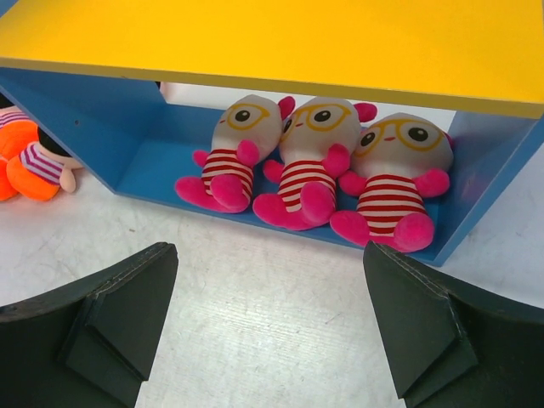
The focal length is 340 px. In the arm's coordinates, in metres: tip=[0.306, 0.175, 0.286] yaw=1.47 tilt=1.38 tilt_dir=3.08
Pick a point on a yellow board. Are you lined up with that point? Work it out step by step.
Yellow board: at (450, 54)
Going straight down, the gripper lands at: (314, 336)
Offset right in the picture ≈ 0.117 m
Offset up in the picture ≈ 0.129 m
Picture right, in the arm's axes = (cos(yaw), sin(yaw)) = (cos(1.47), sin(1.47)) = (0.101, 0.995)
Picture up, in the arm's axes = (-sin(yaw), cos(yaw)) = (-0.995, 0.101)
Move = offset right * picture right + offset up * picture up = 0.117 * (0.101, 0.995) + 0.129 * (-0.995, 0.101) = (-0.117, 0.129) m
Target = tip + move = (0.306, 0.175) + (-0.117, 0.129) = (0.189, 0.304) m
Length of the move = sqrt((-0.117)^2 + 0.129^2) = 0.174 m
Lined up (within 0.02 m)? 0.174 >= 0.02, so no
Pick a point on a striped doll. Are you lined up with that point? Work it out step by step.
Striped doll: at (321, 131)
Going straight down, the gripper lands at: (314, 336)
Offset right in the picture ≈ 0.031 m
Offset up in the picture ≈ 0.227 m
Picture right, in the arm's axes = (cos(yaw), sin(yaw)) = (cos(1.47), sin(1.47)) = (0.101, 0.995)
Picture up, in the arm's axes = (-sin(yaw), cos(yaw)) = (-0.995, 0.101)
Move = offset right * picture right + offset up * picture up = 0.031 * (0.101, 0.995) + 0.227 * (-0.995, 0.101) = (-0.223, 0.054) m
Target = tip + move = (0.306, 0.175) + (-0.223, 0.054) = (0.083, 0.229) m
Length of the move = sqrt((-0.223)^2 + 0.054^2) = 0.229 m
Lined up (within 0.02 m)? 0.229 >= 0.02, so no
